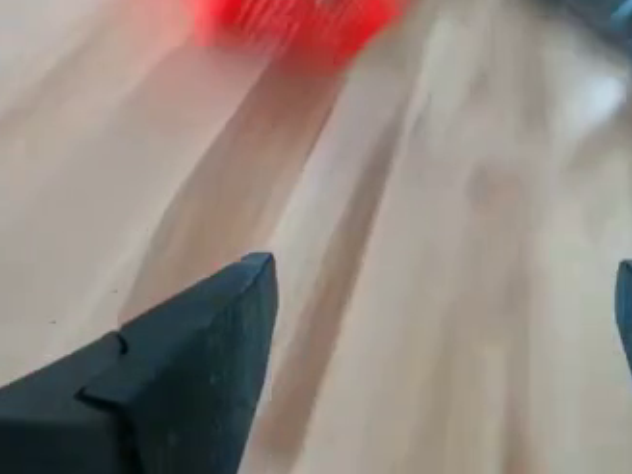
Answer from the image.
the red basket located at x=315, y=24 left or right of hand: left
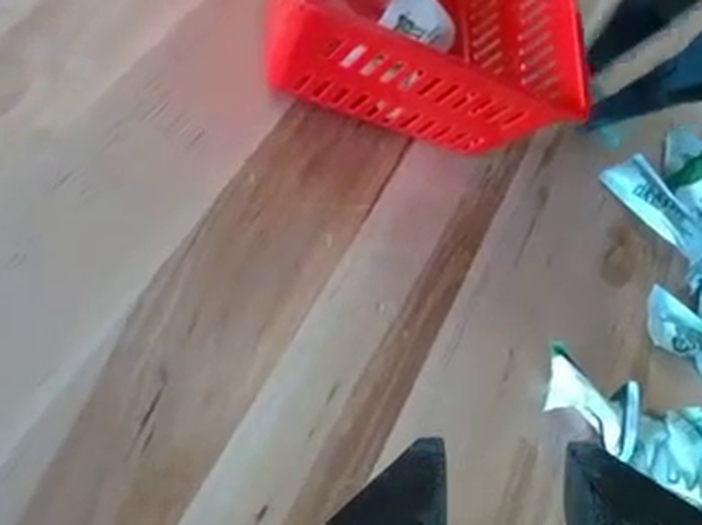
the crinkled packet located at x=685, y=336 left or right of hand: right
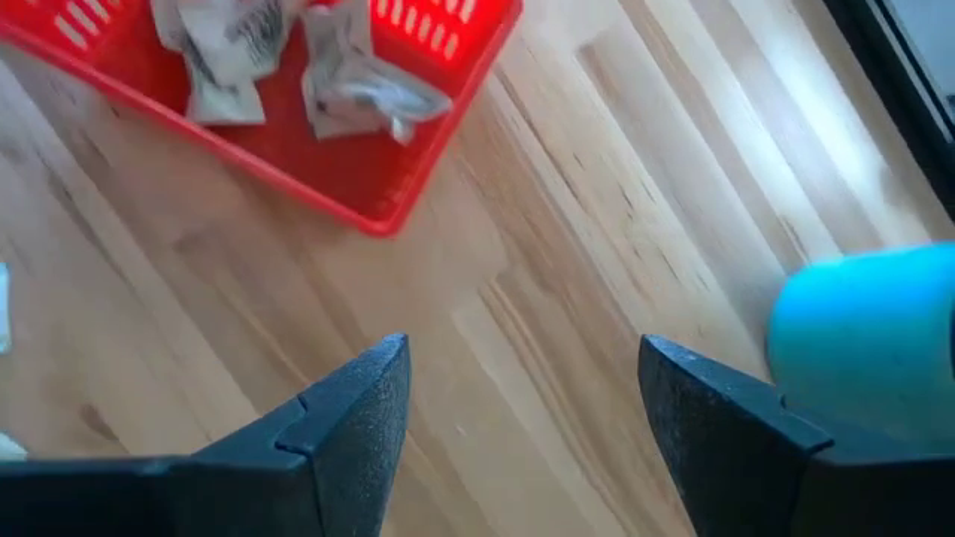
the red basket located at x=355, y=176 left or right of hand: left
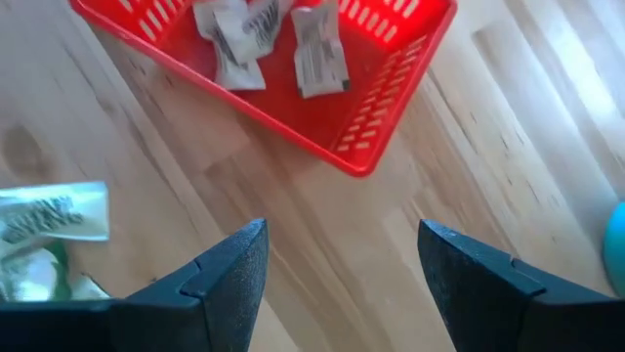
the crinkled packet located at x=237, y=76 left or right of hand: left
